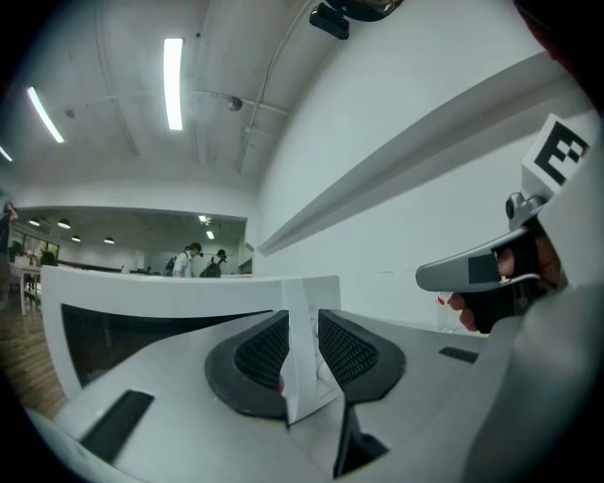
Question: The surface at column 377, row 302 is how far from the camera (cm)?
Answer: 64.0 centimeters

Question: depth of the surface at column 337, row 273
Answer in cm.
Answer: 92.5 centimeters

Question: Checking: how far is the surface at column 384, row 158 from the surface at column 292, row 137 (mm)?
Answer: 1225 millimeters

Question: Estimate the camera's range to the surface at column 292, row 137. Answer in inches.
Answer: 53.8 inches

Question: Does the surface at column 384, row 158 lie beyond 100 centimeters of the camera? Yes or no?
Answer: no

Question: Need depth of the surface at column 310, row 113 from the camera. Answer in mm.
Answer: 1044 millimeters

